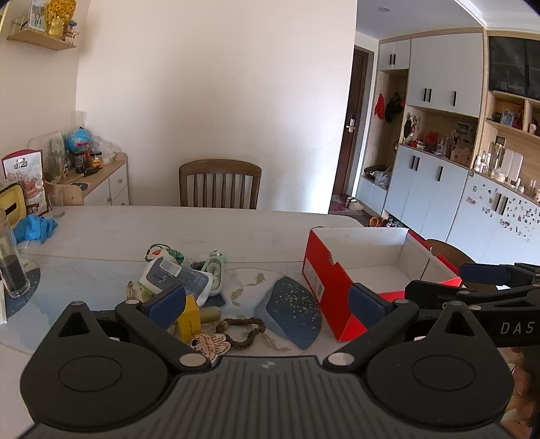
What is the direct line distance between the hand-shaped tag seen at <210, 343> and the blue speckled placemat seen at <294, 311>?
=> 17.2 cm
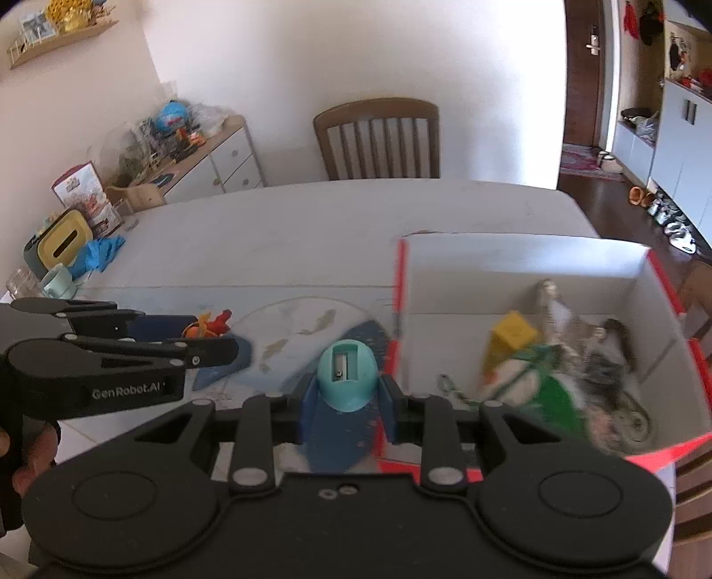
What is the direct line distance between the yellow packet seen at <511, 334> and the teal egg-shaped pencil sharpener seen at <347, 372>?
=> 17.1 cm
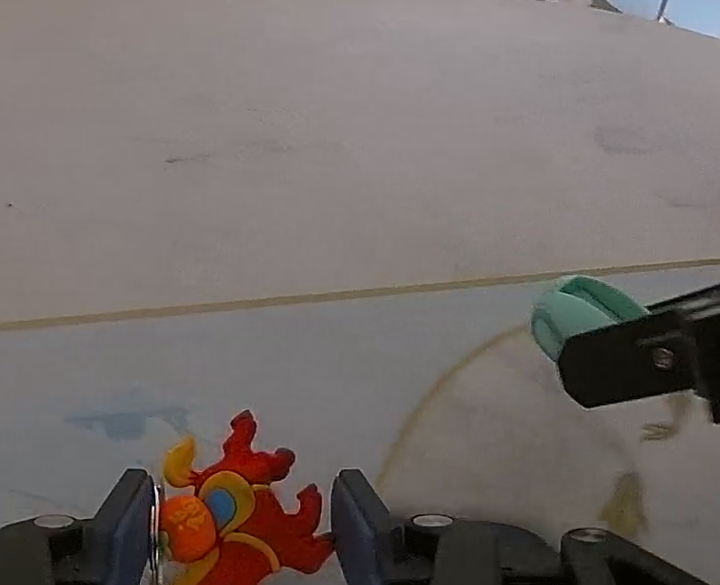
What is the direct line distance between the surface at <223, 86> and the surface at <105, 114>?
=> 6.1 cm
